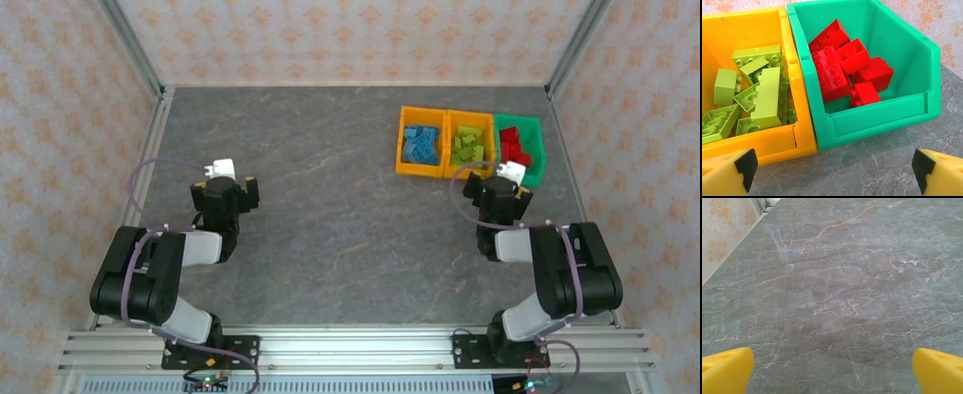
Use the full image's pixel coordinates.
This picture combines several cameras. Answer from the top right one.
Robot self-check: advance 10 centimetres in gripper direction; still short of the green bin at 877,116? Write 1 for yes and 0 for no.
0
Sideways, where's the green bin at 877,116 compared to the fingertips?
3.8 centimetres to the right
